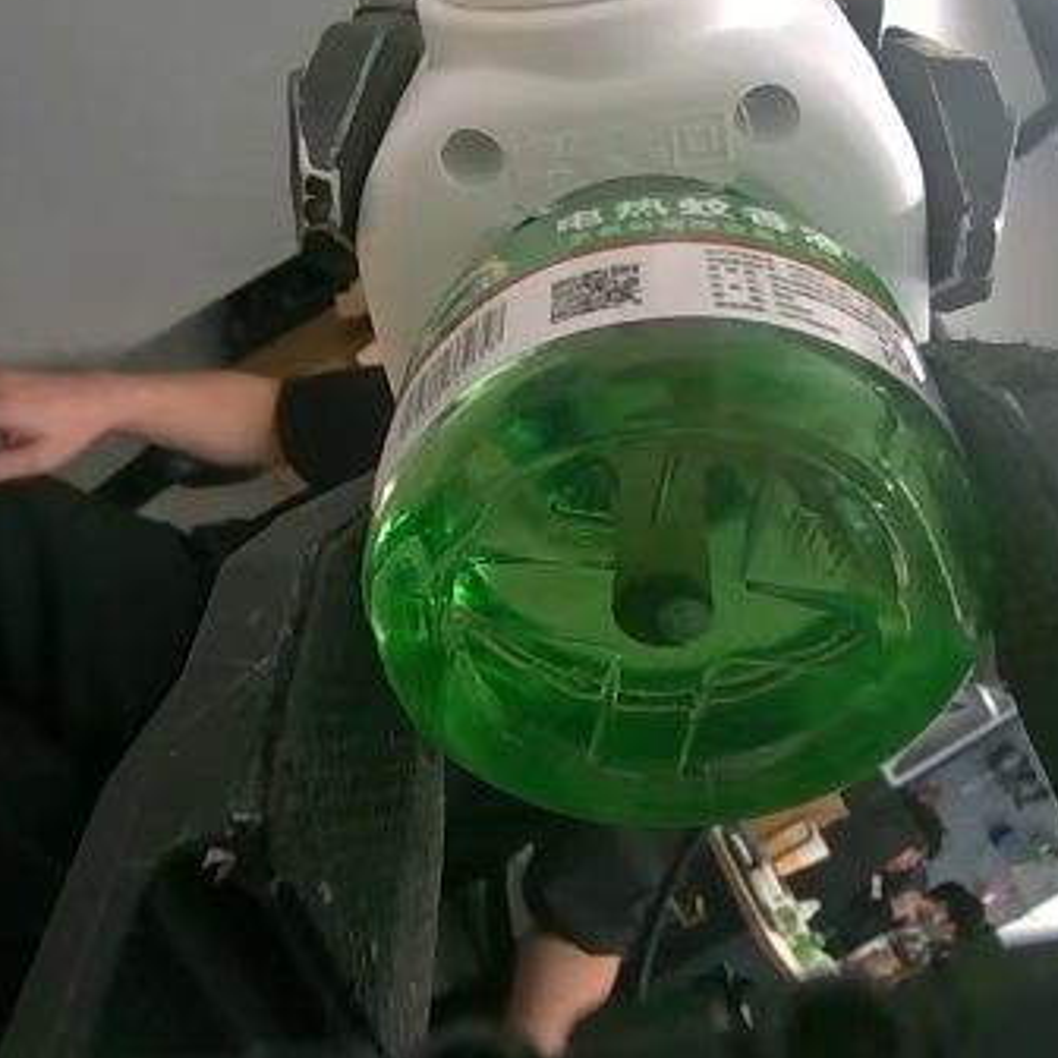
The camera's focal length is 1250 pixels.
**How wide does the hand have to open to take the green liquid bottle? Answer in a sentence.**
For the green liquid bottle, the width is 0.039 m.

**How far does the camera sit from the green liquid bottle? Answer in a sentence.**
The green liquid bottle lies at roughly 0.084 m from the camera.

